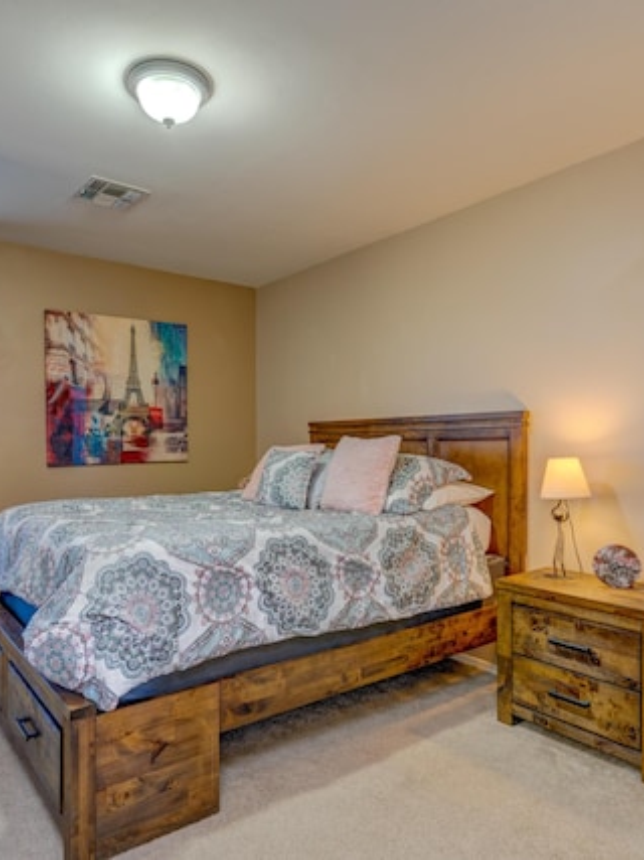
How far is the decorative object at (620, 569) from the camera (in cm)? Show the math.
Edge pixels: (592, 566), (641, 566)
True span ~ 20.4 cm
Span in the image = 641 - 592 = 49 px
Focal length ~ 590 px
Depth = focal length * true span / span in the image = 590 * 20.4 / 49 = 245.6 cm
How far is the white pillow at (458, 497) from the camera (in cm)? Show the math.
Edge pixels: (426, 499), (494, 491)
True span ~ 35.6 cm
Span in the image = sqrt((494 - 426)**2 + (499 - 491)**2) = 68 px
Depth = focal length * true span / span in the image = 590 * 35.6 / 68 = 308.9 cm
